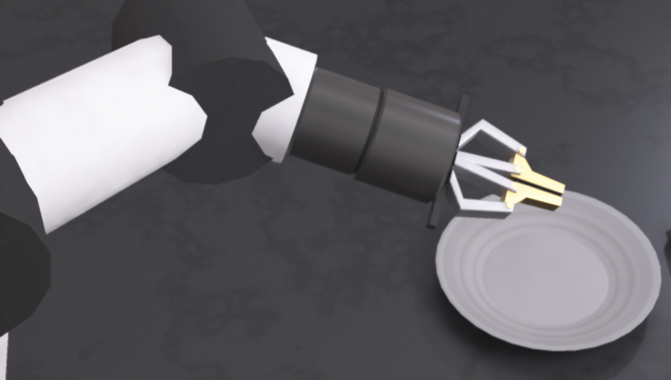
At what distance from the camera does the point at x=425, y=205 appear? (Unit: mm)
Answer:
About 1105 mm.
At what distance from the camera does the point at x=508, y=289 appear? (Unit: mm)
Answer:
About 1011 mm.
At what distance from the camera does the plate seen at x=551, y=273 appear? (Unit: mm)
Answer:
About 1023 mm.
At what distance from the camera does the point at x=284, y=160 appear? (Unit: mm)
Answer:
About 1165 mm.
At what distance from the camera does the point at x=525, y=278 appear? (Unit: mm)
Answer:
About 1020 mm.
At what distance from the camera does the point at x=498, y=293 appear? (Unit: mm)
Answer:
About 1008 mm.
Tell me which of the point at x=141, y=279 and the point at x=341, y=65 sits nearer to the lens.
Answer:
The point at x=141, y=279.
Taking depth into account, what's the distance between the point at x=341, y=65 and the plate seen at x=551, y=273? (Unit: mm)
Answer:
About 404 mm.
